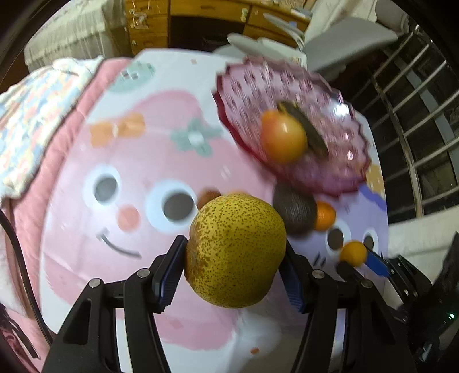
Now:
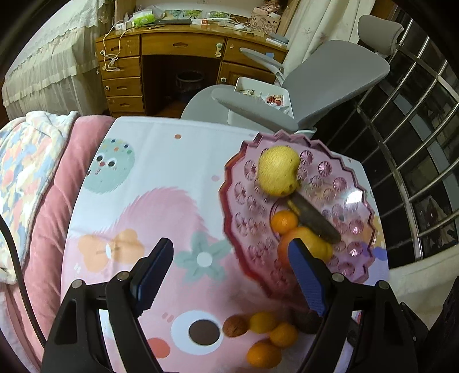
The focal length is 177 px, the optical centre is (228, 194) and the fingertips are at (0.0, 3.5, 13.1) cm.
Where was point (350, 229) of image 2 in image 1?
[343, 152]
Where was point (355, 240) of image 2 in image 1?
[347, 162]
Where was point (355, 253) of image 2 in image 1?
[345, 173]
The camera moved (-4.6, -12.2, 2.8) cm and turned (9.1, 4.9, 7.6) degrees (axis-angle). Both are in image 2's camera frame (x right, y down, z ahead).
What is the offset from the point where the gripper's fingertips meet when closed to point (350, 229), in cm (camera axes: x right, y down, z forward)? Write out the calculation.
In image 1: (343, 152)
Lens distortion: too large to triangulate
Estimated depth ≈ 25.4 cm
Right of the camera ≈ 21.6 cm
Down from the camera ≈ 6.1 cm
From the fingertips = (right, down, depth) − fingertips = (21.6, 6.1, 25.4) − (0.0, 3.5, 13.1) = (21.6, 2.6, 12.3) cm
Between the fingers? no
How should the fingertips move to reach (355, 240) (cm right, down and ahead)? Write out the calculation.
In image 1: (347, 162)
Lens distortion: too large to triangulate
Estimated depth ≈ 23.7 cm
Right of the camera ≈ 21.6 cm
Down from the camera ≈ 7.8 cm
From the fingertips = (right, down, depth) − fingertips = (21.6, 7.8, 23.7) − (0.0, 3.5, 13.1) = (21.6, 4.3, 10.6) cm
Between the fingers? no
